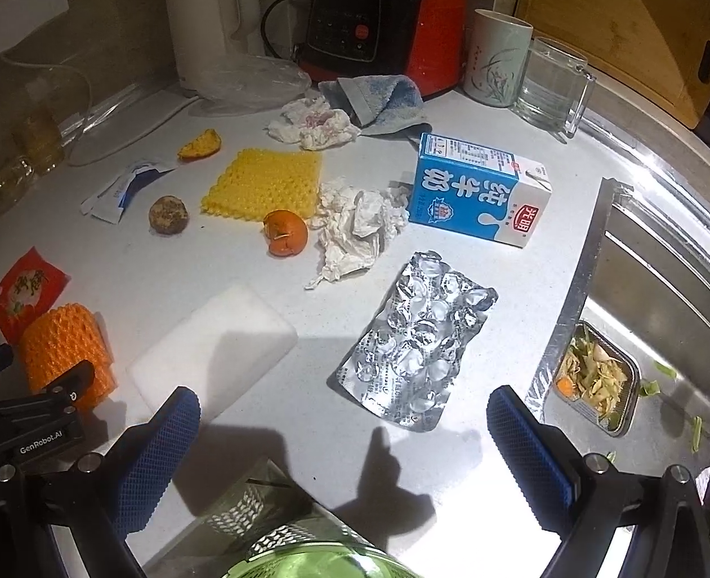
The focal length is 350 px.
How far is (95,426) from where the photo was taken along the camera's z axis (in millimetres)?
176

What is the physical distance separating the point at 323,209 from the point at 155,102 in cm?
42.5

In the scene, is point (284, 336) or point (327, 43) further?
point (327, 43)

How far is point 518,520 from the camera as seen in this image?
0.515 ft

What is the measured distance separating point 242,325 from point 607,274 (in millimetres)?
513

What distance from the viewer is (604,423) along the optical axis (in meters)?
0.383

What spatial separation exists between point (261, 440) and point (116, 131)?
0.502 meters

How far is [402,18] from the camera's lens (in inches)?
12.16

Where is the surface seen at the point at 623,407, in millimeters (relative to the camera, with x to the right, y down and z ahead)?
(413, 179, 390)

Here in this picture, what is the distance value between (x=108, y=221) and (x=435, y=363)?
332 mm

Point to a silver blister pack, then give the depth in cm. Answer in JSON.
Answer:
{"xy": [417, 338], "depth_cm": 22.2}

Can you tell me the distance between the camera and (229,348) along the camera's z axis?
0.671ft

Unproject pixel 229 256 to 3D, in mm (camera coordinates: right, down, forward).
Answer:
(-99, -25, 260)

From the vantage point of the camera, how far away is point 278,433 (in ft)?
0.615

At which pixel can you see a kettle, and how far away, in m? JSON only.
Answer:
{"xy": [209, 11], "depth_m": 0.327}

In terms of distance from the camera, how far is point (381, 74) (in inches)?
14.28

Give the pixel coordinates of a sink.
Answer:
(682, 316)

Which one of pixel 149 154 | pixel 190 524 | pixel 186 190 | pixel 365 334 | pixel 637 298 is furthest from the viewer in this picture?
pixel 637 298

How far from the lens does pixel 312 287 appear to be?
0.244m

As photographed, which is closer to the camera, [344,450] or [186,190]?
[344,450]
